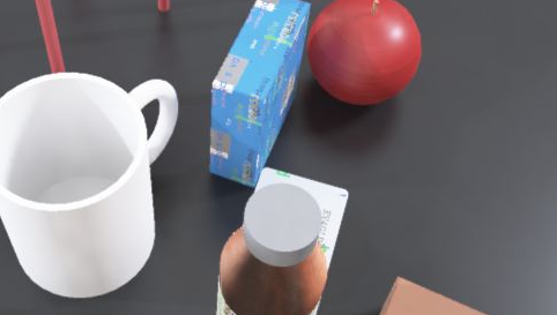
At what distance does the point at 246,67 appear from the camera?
420 millimetres

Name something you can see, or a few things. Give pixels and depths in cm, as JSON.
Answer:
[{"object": "box", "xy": [257, 87], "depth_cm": 41.4}, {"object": "mug", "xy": [71, 163], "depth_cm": 45.8}, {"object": "bottle", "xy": [269, 286], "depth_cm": 32.3}]

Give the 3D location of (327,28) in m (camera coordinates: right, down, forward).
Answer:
(0.029, -0.078, 0.484)

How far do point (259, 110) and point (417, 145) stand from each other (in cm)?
13.6

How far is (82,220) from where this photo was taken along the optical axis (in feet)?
1.203

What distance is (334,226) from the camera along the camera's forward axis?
473 mm

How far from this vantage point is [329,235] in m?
0.469

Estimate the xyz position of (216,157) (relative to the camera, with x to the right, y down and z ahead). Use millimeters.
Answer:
(-36, 0, 470)

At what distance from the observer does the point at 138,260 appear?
436mm

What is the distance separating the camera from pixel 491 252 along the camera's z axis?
0.474m

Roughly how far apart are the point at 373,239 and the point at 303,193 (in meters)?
0.165

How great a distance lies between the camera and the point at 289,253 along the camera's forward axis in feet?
0.994

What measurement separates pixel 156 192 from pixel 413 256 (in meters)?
0.155

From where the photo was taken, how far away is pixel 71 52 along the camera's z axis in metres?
0.528
